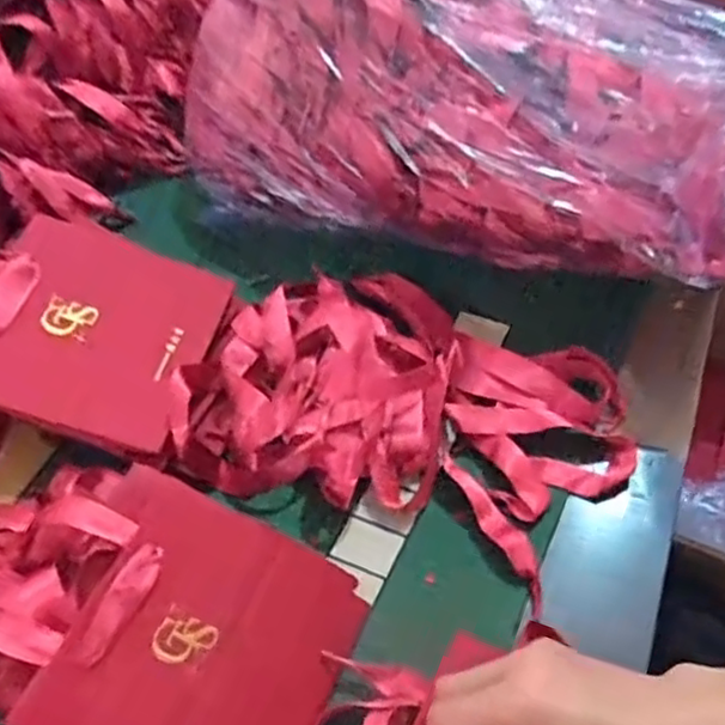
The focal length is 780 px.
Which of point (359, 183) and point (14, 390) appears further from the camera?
point (359, 183)

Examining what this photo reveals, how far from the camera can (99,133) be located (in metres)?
0.67

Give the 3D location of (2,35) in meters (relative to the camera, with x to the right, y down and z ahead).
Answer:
(-0.265, -0.239, 0.645)

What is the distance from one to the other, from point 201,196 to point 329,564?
31.7 centimetres

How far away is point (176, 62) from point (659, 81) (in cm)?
42.2

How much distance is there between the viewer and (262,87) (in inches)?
22.63

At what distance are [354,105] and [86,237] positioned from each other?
0.20 m

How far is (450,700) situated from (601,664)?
0.253ft

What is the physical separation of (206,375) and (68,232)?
0.455 ft

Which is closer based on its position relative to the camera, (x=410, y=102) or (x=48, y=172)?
(x=410, y=102)

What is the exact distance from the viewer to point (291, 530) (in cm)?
49.8

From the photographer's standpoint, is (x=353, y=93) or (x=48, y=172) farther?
(x=48, y=172)

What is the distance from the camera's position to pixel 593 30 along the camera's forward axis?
0.51m

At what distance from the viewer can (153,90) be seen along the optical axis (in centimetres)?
71.7

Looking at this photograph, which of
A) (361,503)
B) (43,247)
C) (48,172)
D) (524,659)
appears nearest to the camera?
(524,659)

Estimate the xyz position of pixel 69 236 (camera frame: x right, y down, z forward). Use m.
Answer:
(-0.193, -0.081, 0.557)

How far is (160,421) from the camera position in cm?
50.1

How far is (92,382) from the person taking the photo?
1.691ft

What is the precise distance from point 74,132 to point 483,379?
14.96 inches

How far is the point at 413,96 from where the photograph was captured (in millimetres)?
513

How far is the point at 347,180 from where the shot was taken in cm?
56.2

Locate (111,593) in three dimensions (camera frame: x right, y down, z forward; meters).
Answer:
(-0.122, 0.115, 0.384)

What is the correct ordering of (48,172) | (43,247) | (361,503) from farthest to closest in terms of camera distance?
(48,172)
(43,247)
(361,503)
